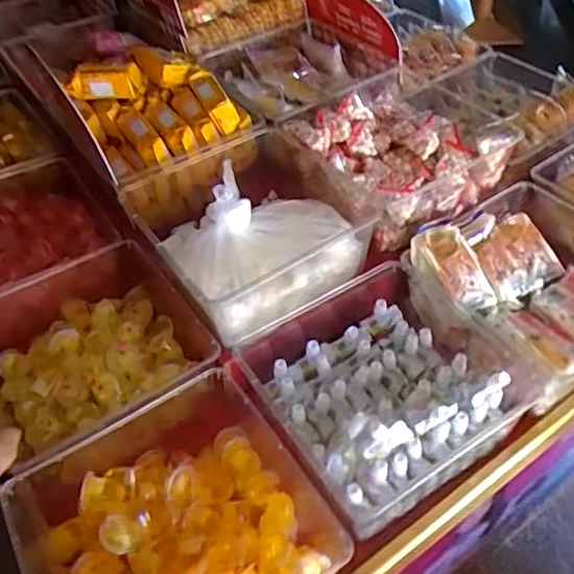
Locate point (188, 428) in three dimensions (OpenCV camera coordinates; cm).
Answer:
(-15.1, 21.7, 91.1)

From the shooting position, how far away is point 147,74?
126.5 centimetres

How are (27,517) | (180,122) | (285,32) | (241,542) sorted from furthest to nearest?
(285,32)
(180,122)
(27,517)
(241,542)

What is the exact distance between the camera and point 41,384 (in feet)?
3.097

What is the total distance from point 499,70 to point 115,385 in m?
1.205

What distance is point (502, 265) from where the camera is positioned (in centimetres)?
91.9

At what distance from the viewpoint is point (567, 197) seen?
41.78 inches

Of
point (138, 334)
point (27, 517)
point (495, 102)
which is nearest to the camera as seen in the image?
point (27, 517)

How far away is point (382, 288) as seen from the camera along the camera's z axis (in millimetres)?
962

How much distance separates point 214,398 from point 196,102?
585 millimetres

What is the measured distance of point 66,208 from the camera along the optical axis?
1.275 meters

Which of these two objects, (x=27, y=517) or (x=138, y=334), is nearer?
(x=27, y=517)

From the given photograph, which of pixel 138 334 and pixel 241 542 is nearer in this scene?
pixel 241 542

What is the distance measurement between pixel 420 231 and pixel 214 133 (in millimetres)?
431

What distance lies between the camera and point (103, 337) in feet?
3.170

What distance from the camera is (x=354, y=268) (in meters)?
0.929

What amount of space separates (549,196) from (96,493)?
86.6 centimetres

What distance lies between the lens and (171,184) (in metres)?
1.072

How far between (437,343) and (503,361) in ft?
0.572

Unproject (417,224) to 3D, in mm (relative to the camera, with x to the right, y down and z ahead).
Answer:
(210, -100, 953)

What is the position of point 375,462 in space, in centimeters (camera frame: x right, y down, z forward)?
(10.8, 21.6, 72.9)

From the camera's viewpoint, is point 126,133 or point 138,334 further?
point 126,133

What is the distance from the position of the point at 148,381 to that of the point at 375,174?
0.513 metres
